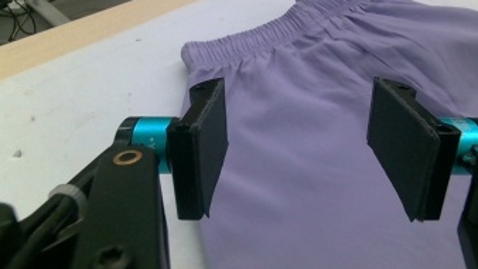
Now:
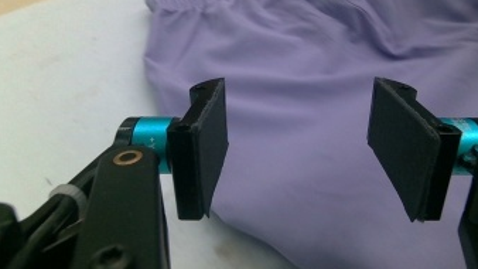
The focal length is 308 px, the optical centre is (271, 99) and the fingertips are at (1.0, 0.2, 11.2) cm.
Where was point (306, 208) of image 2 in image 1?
out of view
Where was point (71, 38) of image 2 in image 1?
[106, 93]
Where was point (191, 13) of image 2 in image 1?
[227, 71]
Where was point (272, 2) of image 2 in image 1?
[309, 60]
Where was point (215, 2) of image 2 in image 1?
[251, 59]
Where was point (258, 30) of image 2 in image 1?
[293, 93]
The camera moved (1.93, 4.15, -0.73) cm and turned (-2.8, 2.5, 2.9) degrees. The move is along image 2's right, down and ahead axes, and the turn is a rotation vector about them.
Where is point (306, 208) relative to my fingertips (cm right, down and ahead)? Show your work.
Same point in image 1: out of view, so can't triangulate
Depth by eye ≈ 16.9 cm
Right of the camera = (x - centre x) × depth / focal length = (306 - 271) × 16.9 / 308 = 1.9 cm
Down from the camera = (y - centre y) × depth / focal length = (208 - 99) × 16.9 / 308 = 6.0 cm
Offset = (right, down, depth) - fingertips = (1.9, 6.0, 16.9) - (1.0, 0.2, 11.2) = (0.9, 5.8, 5.7) cm
Between the fingers? no
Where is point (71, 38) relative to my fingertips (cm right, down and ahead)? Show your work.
Same point in image 1: (106, 93)
Lens distortion: small
With the camera's turn undone = (106, 93) rotated by (2.8, -2.5, -2.9) degrees = (88, 87)
Shift in y = 87 - 38 = 49 px
Pixels from centre = 87 - 99 = -12 px
Depth = (focal length × move down - pixels from centre × move ahead) / shift = (308 × 4.15 - (-12) × (-0.73)) / 49 = (1278.2 - 8.76) / 49 = 1269.44 / 49 = 25.9 cm
Right of the camera ≈ -17.0 cm
Down from the camera ≈ -5.1 cm
Offset = (right, down, depth) - fingertips = (-17.0, -5.1, 25.9) - (1.0, 0.2, 11.2) = (-18.0, -5.3, 14.7) cm
Between the fingers? no
